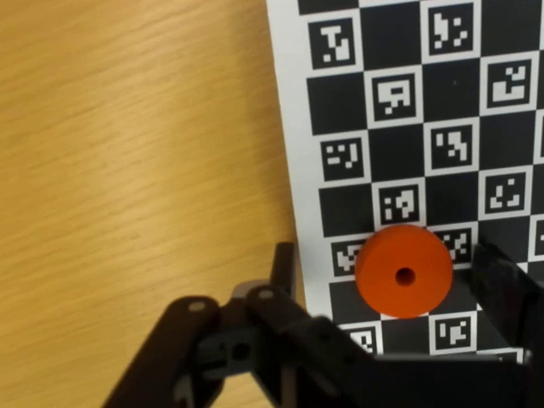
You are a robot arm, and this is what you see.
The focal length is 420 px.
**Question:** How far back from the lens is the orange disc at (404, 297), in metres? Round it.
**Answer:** 0.15 metres

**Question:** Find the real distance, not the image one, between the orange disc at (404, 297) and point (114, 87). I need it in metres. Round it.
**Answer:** 0.14 metres

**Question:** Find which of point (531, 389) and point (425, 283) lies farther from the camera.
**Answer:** Point (425, 283)

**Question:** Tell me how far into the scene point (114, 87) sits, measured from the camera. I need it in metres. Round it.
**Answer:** 0.17 metres

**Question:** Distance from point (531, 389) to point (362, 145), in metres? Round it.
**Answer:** 0.10 metres

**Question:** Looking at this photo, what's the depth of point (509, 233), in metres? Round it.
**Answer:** 0.15 metres

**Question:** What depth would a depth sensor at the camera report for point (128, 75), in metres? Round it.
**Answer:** 0.17 metres

